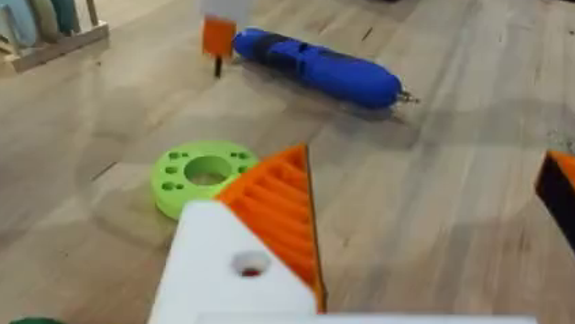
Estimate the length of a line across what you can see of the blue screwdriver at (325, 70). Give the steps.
Real size ≈ 4.4 cm
Opposite edges: (319, 89), (332, 50)
Size in pixels = √((332 − 319)² + (89 − 50)²) = 41 px
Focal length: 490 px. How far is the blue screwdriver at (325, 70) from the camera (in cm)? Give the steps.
Depth = focal length × real size ÷ size in pixels = 490 × 4.4 ÷ 41 = 52.6 cm
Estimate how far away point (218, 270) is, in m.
0.130
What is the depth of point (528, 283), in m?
0.360
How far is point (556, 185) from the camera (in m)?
0.179
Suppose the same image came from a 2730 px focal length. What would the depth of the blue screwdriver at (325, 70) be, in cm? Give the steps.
Depth = focal length × real size ÷ size in pixels = 2730 × 4.4 ÷ 41 = 293.0 cm
